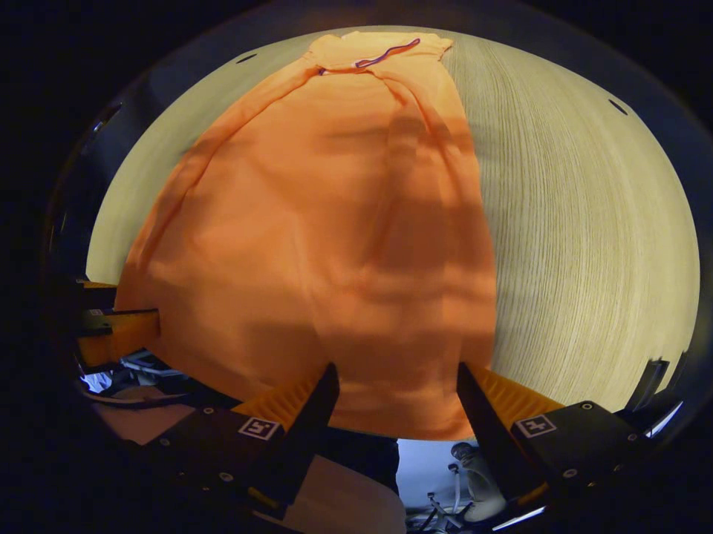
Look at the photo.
<question>Camera-to-spot at pixel (557, 329) range?</question>
<answer>The spot at pixel (557, 329) sits about 11 centimeters away.</answer>
<question>I'm wondering how far the spot at pixel (429, 167) is from the spot at pixel (422, 312).</question>
<answer>Straight line: 10 centimeters.</answer>
<question>Give me the range from the camera to the spot at pixel (429, 167).</question>
<answer>About 13 centimeters.</answer>
<question>Find the distance between the spot at pixel (339, 259) and the camera.</question>
<answer>Somewhere near 14 centimeters.</answer>
<question>Work out how far the spot at pixel (416, 235) is from the camera's viewpoint.</question>
<answer>13 centimeters from the camera.</answer>
<question>Along the viewing direction, how far away is the spot at pixel (457, 289)?</question>
<answer>Approximately 12 centimeters.</answer>
<question>Say the depth of the spot at pixel (575, 182).</question>
<answer>That's 12 centimeters.</answer>
